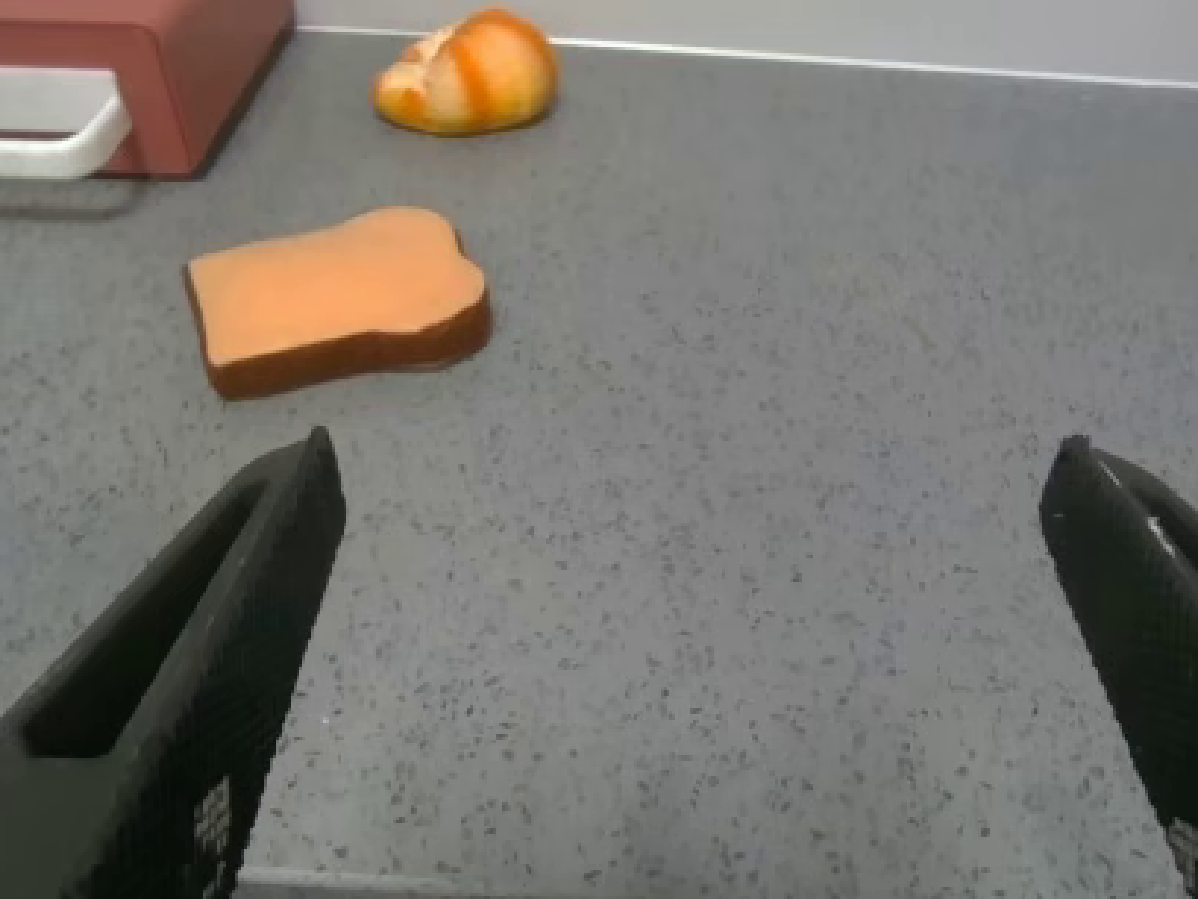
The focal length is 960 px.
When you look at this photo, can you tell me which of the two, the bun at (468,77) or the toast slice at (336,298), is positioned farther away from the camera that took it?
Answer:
Probably the bun.
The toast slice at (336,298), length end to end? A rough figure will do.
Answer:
Maybe 12 centimeters.
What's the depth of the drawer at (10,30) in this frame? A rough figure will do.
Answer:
It's 43 centimeters away.
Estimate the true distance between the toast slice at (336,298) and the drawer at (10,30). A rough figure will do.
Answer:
Straight line: 22 centimeters.
